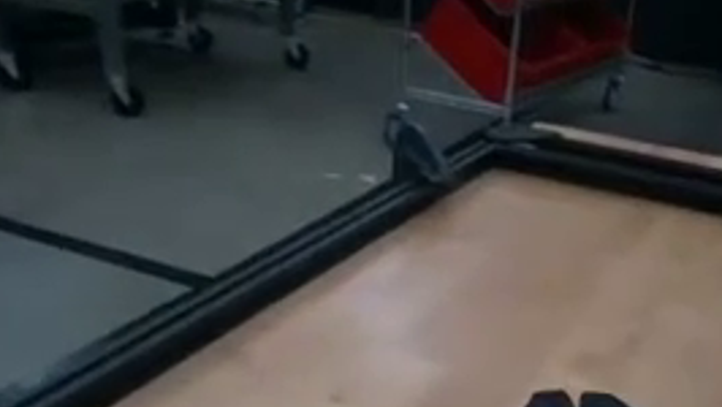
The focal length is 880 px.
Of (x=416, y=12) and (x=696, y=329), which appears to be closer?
(x=696, y=329)

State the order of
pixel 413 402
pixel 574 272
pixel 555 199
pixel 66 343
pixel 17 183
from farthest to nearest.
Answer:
1. pixel 17 183
2. pixel 66 343
3. pixel 555 199
4. pixel 574 272
5. pixel 413 402

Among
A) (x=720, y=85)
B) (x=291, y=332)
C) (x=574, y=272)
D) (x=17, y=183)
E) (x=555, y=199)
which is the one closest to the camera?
(x=291, y=332)

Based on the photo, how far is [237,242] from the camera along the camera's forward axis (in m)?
2.406

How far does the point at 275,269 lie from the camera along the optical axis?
1.855ft

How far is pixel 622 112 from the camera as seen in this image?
3.337 m

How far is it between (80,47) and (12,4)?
37.5 cm

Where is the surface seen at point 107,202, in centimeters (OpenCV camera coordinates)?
(-70.9, 0.3, 266.1)

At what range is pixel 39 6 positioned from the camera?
3.556m

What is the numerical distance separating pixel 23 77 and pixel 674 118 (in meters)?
2.514

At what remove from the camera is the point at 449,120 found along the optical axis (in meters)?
3.058

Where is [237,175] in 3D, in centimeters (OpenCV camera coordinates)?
(-37.5, -8.4, 288.0)

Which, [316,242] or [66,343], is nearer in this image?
[316,242]

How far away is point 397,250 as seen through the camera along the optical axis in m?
0.636

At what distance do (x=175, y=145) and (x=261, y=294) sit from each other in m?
2.675

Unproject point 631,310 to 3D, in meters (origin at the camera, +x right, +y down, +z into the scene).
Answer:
(0.177, 0.070, 0.554)

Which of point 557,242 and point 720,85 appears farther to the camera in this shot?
point 720,85

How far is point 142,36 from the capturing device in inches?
170.99

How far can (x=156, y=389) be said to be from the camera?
46.2cm

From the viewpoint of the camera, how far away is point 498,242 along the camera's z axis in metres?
0.657

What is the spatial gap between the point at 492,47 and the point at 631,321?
7.910 feet

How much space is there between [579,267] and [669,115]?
2.924 m

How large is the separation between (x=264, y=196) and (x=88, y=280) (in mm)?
644
